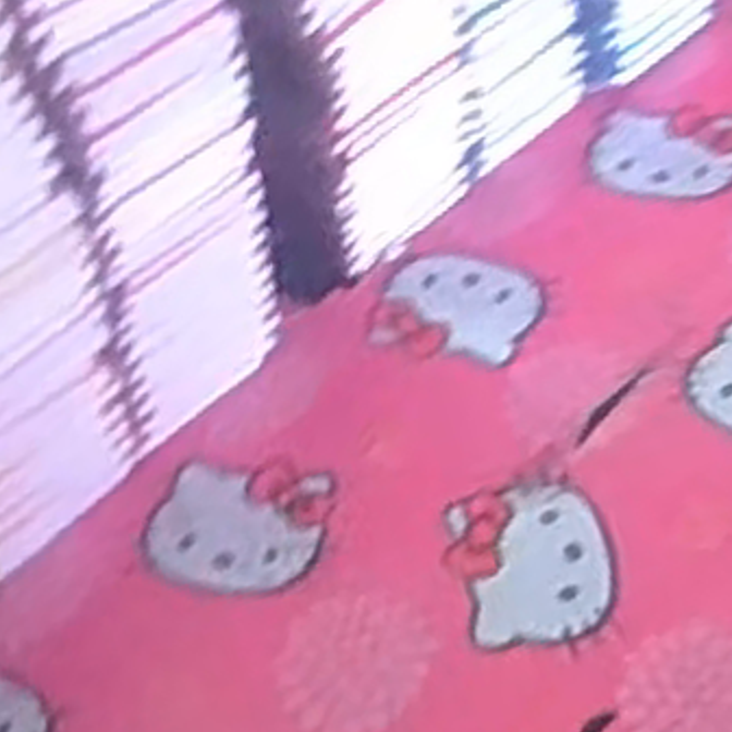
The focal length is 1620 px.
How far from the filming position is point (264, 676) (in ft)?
2.25

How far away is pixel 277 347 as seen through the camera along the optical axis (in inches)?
31.77

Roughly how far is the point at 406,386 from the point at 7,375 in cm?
21.1

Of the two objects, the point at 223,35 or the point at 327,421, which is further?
the point at 327,421

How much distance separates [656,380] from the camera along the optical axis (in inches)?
30.47

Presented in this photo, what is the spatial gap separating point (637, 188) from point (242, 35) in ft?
0.91

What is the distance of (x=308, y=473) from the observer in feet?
2.48

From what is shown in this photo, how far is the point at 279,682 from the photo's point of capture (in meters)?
0.68

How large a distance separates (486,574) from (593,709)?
0.250ft

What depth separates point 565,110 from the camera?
90.6cm

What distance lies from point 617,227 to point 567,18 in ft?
0.40

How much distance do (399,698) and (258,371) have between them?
19.3cm

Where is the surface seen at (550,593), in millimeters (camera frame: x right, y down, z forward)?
(78, 97, 701)

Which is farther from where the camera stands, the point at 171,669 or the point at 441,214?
the point at 441,214

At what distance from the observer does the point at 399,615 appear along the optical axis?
0.70 meters

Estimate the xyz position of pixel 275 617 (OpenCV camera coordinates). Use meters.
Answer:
(-0.039, 0.108, 0.706)

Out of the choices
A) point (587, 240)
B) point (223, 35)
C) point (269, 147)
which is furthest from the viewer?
point (587, 240)

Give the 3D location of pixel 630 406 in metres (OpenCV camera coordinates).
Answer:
(0.123, 0.018, 0.764)

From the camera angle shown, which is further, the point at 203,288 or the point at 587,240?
the point at 587,240

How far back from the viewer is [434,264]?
0.83 metres

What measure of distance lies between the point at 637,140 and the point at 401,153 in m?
0.16

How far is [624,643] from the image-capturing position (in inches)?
26.91

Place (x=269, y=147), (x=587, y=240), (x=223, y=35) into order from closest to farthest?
(x=223, y=35), (x=269, y=147), (x=587, y=240)
